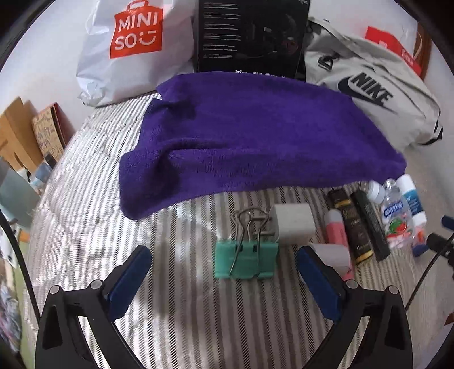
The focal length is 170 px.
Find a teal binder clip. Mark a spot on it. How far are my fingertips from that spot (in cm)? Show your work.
Where the fingertips would meet: at (224, 242), depth ≈ 13.1 cm
Teal binder clip: at (238, 259), depth ≈ 10.6 cm
Forward = object depth - fingertip depth = 10.6 - 13.1 = -2.5 cm
Right of the fingertips ≈ 0.9 cm
Down from the fingertips ≈ 0.5 cm
Total distance = √(forward² + right² + down²) = √((-2.5)² + 0.9² + 0.5²) = 2.7 cm
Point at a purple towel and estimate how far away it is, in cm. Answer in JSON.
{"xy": [220, 131], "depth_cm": 18.2}
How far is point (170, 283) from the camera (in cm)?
10.5
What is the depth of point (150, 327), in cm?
8.5
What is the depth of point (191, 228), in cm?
12.9
